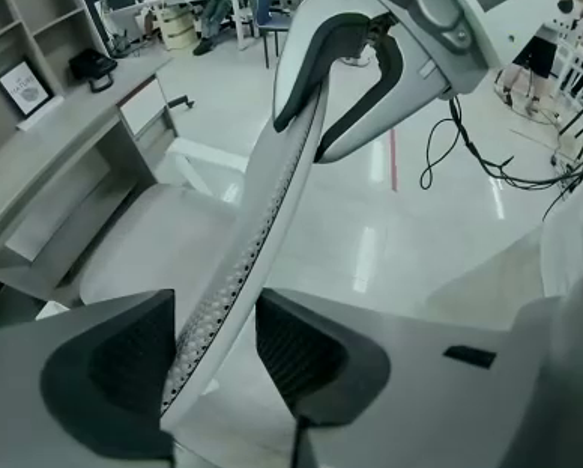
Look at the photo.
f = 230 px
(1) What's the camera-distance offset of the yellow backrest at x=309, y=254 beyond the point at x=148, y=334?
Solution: This photo doesn't show any yellow backrest.
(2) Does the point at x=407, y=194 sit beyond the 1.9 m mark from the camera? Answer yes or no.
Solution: No
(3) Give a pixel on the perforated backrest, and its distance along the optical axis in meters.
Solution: x=256, y=215, 0.107 m
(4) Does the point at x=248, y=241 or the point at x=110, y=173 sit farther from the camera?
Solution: The point at x=110, y=173
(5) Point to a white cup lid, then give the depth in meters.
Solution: No white cup lid in view, so I can't say.
